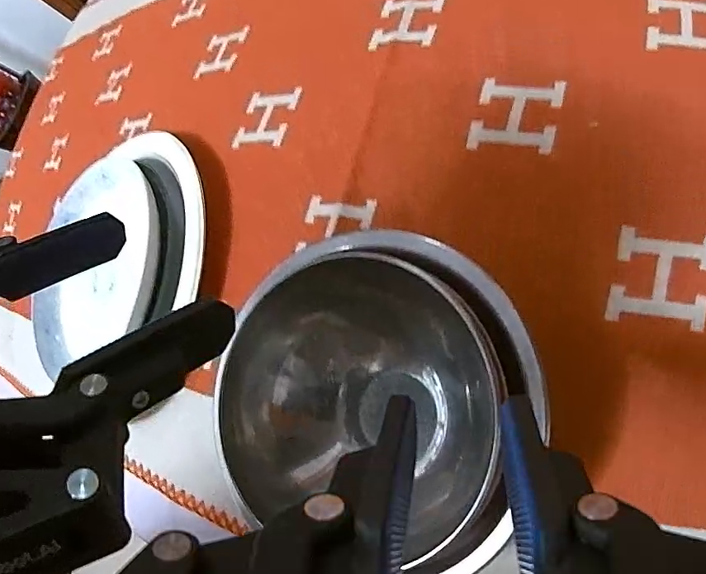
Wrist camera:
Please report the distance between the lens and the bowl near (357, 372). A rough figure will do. From where the picture was taken, the bowl near (357, 372) is about 8 inches away.
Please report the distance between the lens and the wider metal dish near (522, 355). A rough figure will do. From where the picture was taken, the wider metal dish near (522, 355) is about 7 inches away.
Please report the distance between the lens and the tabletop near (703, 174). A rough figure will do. From where the picture was taken, the tabletop near (703, 174) is about 7 inches away.
